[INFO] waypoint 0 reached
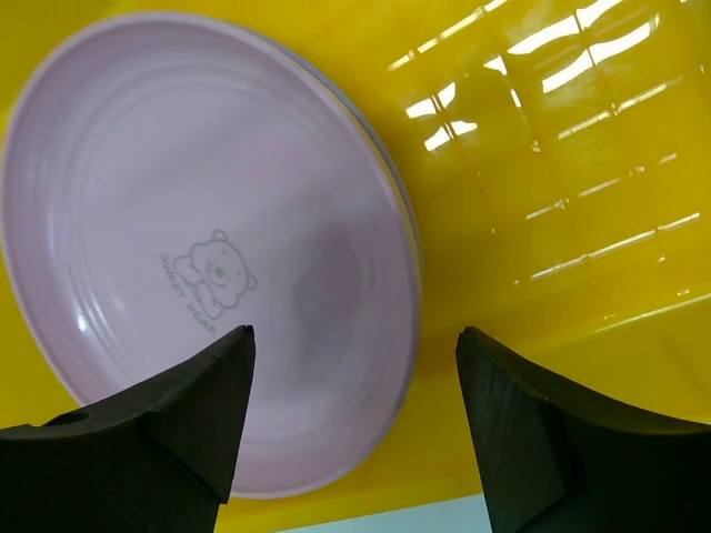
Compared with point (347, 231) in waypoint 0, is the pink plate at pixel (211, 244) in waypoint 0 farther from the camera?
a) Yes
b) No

a

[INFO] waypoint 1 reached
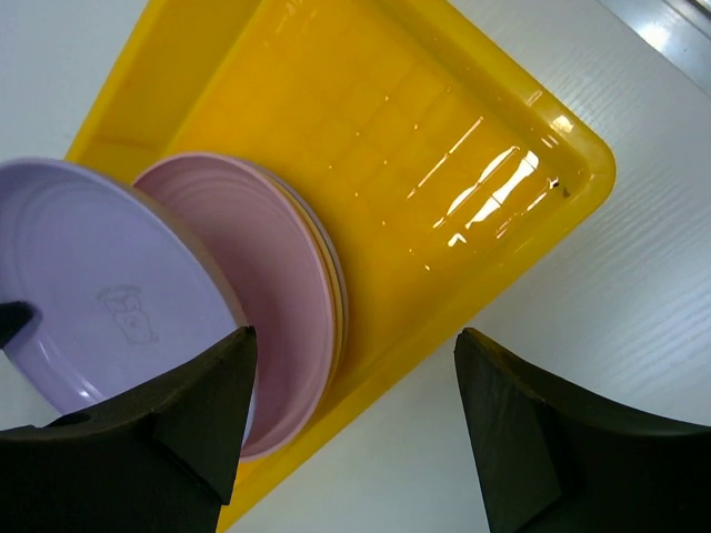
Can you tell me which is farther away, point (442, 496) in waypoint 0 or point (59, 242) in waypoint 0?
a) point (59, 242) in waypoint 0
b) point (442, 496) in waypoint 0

a

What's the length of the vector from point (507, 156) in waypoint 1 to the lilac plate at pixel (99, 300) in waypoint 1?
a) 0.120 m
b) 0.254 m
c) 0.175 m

b

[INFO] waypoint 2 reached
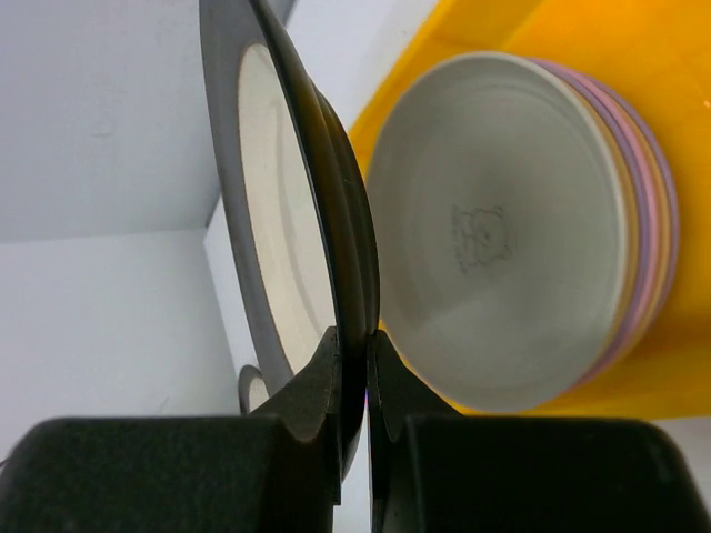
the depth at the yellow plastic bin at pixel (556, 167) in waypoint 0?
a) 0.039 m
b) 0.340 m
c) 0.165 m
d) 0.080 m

c

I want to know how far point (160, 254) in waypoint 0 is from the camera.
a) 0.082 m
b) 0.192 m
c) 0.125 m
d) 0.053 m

b

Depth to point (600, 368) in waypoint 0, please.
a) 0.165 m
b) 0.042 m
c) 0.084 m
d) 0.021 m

a

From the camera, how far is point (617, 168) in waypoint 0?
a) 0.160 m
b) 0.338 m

a

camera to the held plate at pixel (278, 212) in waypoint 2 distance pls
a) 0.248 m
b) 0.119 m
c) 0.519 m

a

